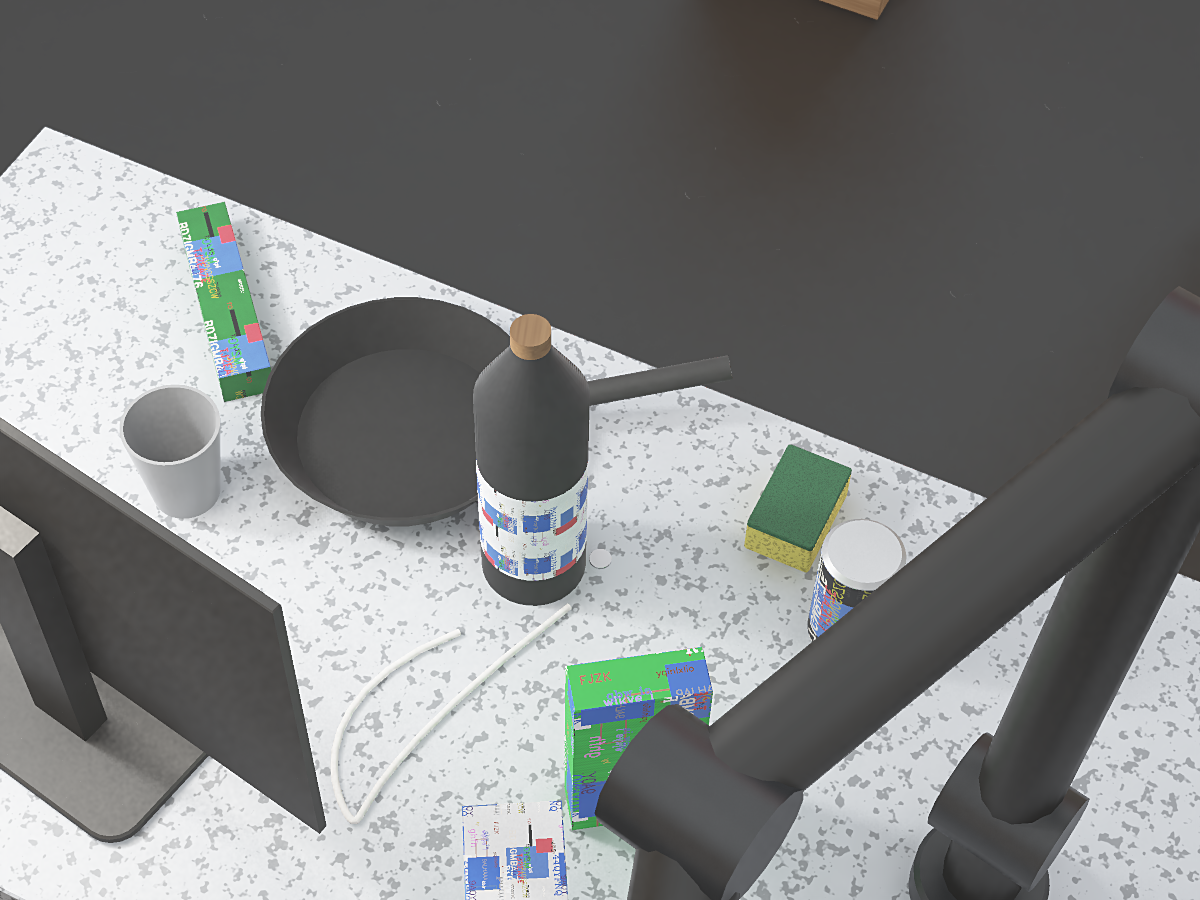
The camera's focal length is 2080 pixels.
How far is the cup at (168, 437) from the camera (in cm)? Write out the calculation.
Physical size ≈ 11.2 cm
Endpoints: (168, 385), (170, 516)
Size in pixels = √((170 - 168)² + (516 - 385)²) = 131 px
Depth = focal length × physical size / size in pixels = 2080 × 11.2 / 131 = 177.8 cm
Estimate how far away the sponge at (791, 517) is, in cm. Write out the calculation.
Physical size ≈ 9.8 cm
Endpoints: (771, 558), (822, 457)
Size in pixels = √((822 - 771)² + (558 - 457)²) = 113 px
Depth = focal length × physical size / size in pixels = 2080 × 9.8 / 113 = 180.4 cm
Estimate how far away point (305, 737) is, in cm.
140.8
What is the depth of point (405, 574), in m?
1.747
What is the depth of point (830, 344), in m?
2.675
